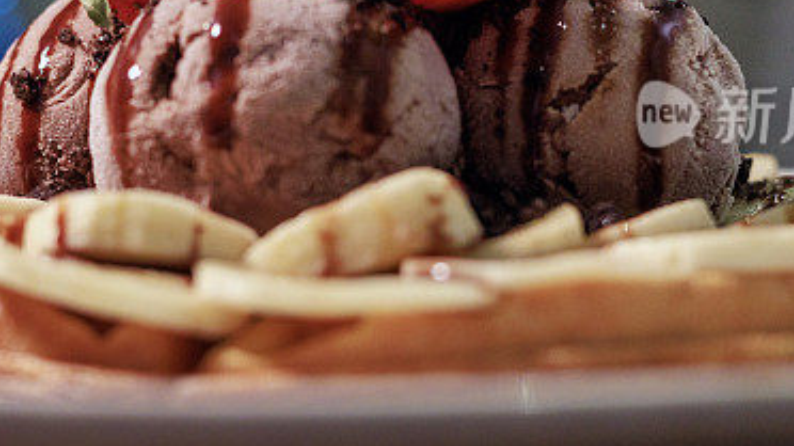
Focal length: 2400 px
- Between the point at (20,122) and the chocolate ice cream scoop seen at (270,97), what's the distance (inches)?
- Close to 2.4 in.
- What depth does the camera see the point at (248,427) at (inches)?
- Somewhere near 9.5 in.
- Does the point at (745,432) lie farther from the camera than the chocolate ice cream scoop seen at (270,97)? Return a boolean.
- false
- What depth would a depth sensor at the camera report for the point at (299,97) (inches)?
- About 13.3 in from the camera.
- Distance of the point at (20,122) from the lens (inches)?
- I'd say 15.1 in.
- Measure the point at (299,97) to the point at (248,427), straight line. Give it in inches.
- Somewhere around 4.0 in.
